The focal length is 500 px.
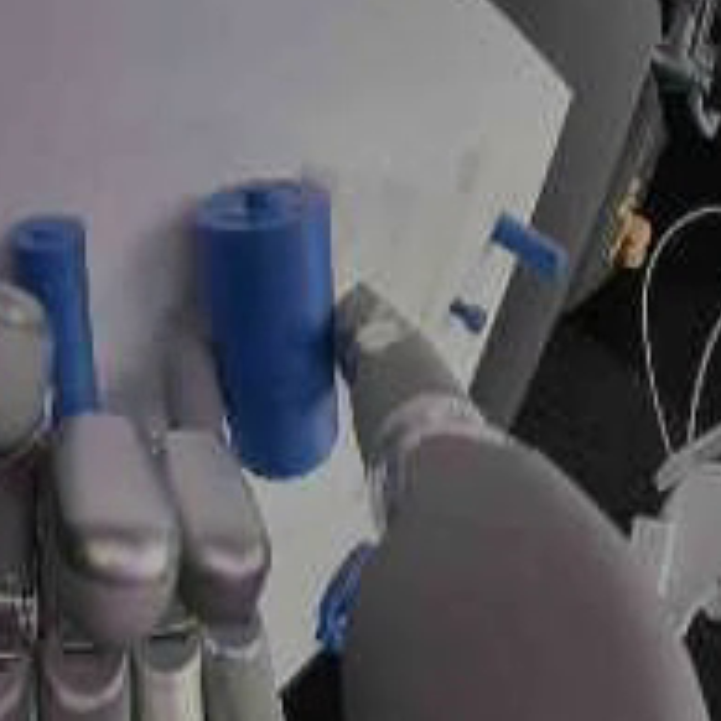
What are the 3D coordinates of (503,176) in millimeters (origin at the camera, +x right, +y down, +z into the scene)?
(80, -83, 272)

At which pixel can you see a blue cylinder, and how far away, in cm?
(269,317), 11.7 cm

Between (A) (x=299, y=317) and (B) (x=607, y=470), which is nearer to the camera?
(A) (x=299, y=317)

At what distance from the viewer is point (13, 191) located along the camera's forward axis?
0.08 m

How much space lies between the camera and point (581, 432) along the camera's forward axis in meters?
2.00

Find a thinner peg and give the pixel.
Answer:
[50, 306]

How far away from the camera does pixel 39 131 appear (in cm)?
7.8

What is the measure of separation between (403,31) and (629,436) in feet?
7.51

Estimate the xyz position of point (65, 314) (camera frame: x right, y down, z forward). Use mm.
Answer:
(-52, -9, 80)

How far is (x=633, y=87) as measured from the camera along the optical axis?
1.768ft

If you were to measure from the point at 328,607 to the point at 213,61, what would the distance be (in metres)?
0.29

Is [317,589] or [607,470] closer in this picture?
[317,589]

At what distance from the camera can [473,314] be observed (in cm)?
26.7

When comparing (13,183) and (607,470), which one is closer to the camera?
(13,183)

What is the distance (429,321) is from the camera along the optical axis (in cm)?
25.8

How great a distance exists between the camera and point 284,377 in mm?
125

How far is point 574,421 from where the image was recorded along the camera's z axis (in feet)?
6.73

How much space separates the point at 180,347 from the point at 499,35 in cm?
18.0

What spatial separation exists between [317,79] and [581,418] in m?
2.19
